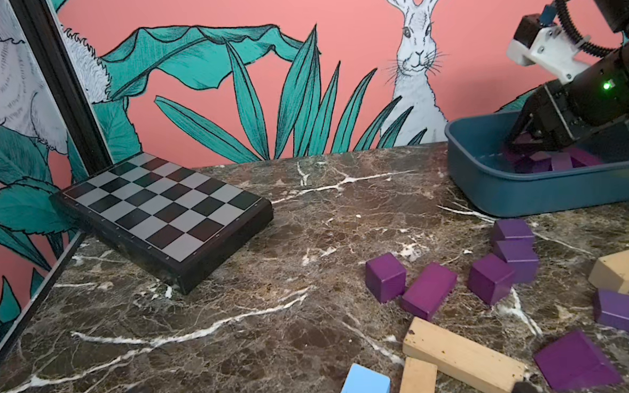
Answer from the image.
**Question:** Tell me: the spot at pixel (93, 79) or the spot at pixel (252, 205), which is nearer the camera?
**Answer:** the spot at pixel (252, 205)

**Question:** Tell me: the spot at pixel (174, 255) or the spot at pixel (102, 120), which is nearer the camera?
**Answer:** the spot at pixel (174, 255)

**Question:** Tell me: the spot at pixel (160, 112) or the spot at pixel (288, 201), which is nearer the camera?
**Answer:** the spot at pixel (288, 201)

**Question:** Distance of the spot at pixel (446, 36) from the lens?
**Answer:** 568 millimeters

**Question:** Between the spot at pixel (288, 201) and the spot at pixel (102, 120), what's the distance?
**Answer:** 338 millimeters

